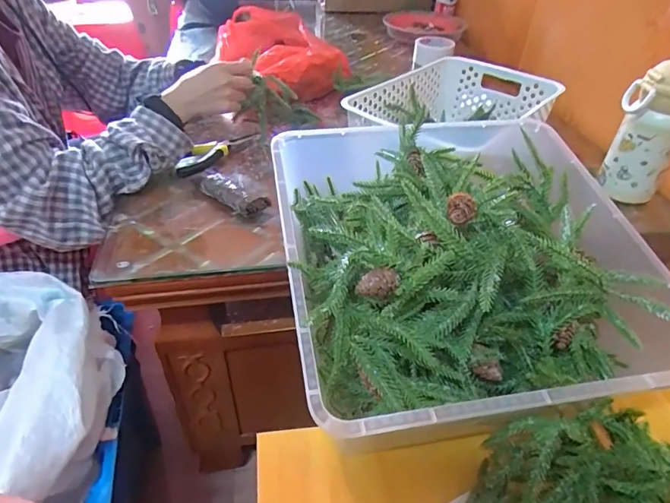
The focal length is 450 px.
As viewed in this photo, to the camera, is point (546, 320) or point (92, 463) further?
point (92, 463)

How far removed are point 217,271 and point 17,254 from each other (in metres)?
0.423

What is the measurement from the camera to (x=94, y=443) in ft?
1.911

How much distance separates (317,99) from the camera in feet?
3.029

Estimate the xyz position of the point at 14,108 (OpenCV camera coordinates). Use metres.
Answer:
(-0.400, -0.179, 0.565)

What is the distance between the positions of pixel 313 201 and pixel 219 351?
0.990 ft

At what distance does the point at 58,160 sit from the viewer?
23.27 inches

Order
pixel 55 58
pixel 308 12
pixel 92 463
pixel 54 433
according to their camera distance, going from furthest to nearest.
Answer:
pixel 308 12, pixel 55 58, pixel 92 463, pixel 54 433

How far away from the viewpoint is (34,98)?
650 mm

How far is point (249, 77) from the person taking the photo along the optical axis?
73.5 cm

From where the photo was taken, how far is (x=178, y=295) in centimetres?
53.5

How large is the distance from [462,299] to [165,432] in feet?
2.540

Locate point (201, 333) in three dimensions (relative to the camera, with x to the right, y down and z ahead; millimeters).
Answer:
(-181, 111, 616)

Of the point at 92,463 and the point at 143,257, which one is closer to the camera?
the point at 143,257

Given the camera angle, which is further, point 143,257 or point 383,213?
point 143,257

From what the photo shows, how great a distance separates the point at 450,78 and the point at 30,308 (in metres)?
0.769

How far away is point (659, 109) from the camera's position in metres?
0.574

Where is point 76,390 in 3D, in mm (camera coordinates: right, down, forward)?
(-311, 166, 544)

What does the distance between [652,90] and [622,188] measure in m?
0.133

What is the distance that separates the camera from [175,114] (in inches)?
26.57

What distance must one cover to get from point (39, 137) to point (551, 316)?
2.053ft

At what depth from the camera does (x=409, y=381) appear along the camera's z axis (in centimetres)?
33.6

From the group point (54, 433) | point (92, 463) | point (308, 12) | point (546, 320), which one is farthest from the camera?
point (308, 12)
